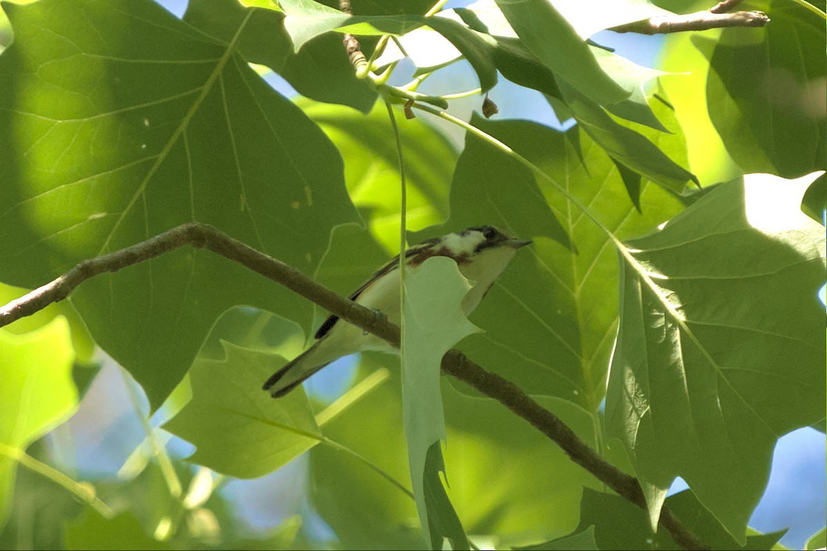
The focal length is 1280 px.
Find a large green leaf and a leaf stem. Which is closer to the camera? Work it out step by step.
Large green leaf: pixel (546, 268), depth ≈ 50.6 cm
Leaf stem: pixel (402, 233), depth ≈ 41.9 cm
Compare the depths: 41.9 < 50.6
Answer: leaf stem
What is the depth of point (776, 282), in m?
0.401
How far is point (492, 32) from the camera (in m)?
0.405
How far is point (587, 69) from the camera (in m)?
0.367
